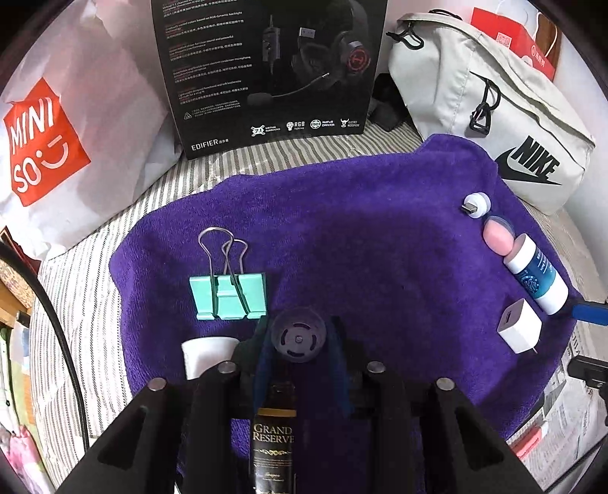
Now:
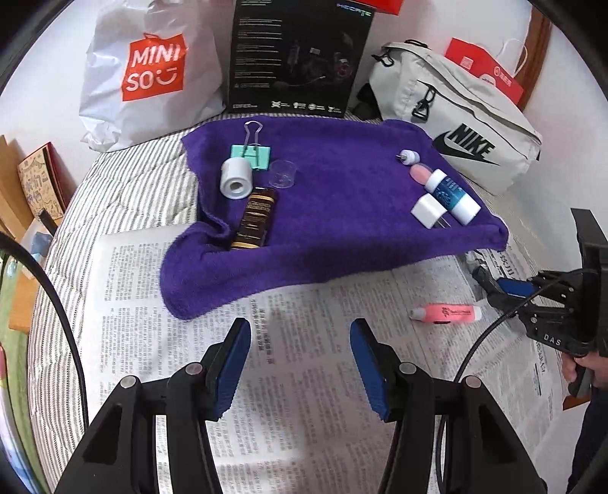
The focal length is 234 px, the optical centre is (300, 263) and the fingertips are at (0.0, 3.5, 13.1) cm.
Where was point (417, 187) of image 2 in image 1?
[494, 262]
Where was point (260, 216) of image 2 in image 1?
[281, 455]
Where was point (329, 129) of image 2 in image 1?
[353, 178]
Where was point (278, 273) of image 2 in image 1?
out of view
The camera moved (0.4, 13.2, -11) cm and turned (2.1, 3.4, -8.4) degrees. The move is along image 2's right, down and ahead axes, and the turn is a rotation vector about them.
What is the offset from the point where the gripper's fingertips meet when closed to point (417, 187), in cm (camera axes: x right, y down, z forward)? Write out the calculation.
Same point in image 1: (494, 262)
Lens distortion: too large to triangulate
Depth: about 27.1 cm
Right of the camera: about 15.5 cm
Down from the camera: about -10.2 cm
Offset = (right, down, depth) - fingertips = (15.5, -10.2, 27.1) - (0.0, 3.5, 13.1) = (15.5, -13.7, 14.0) cm
Between the fingers? no
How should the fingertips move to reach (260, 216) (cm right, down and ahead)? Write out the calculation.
Same point in image 1: (281, 455)
Lens distortion: too large to triangulate
Depth: about 18.9 cm
Right of the camera: about -3.3 cm
Down from the camera: about -4.0 cm
Offset = (right, down, depth) - fingertips = (-3.3, -4.0, 18.9) - (0.0, 3.5, 13.1) = (-3.3, -7.5, 5.8) cm
Between the fingers? no
